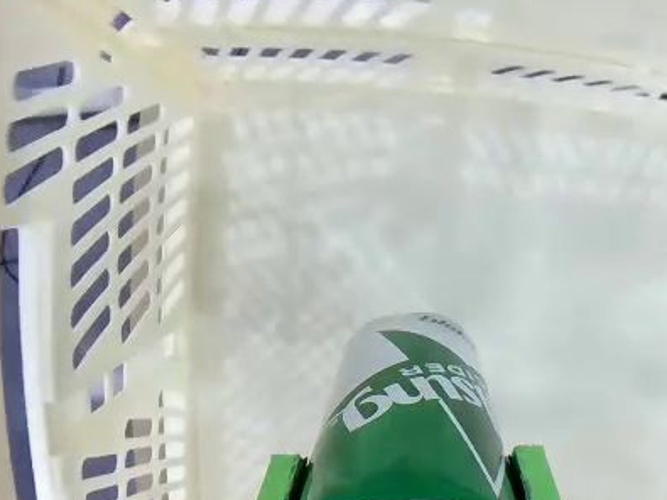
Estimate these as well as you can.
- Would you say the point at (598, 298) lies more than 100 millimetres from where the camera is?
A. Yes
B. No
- A. Yes
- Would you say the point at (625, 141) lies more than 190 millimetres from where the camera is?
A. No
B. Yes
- B. Yes
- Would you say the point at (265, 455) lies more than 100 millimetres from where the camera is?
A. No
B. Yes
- B. Yes
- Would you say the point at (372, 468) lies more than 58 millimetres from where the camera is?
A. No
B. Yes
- B. Yes
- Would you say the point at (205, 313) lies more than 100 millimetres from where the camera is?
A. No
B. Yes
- B. Yes
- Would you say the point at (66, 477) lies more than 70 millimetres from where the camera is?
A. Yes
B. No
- A. Yes
